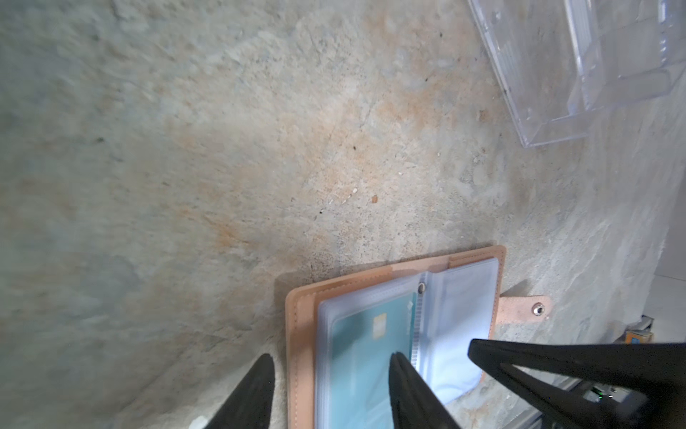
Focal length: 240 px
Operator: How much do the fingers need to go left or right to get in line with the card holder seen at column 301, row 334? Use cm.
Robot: Left by 1.2cm.
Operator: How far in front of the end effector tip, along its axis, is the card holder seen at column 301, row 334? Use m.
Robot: 0.014m.
